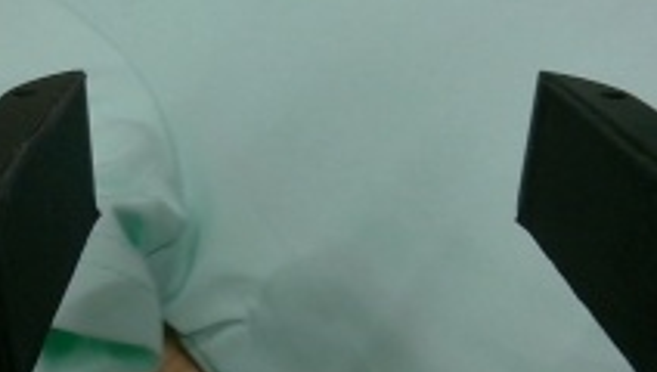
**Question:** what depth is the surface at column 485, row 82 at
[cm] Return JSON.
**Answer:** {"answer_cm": 18}

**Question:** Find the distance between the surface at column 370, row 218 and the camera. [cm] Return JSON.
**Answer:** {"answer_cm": 16}

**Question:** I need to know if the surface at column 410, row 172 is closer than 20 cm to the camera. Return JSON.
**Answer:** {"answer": true}

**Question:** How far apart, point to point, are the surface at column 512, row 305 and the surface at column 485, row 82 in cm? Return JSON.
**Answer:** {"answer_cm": 6}

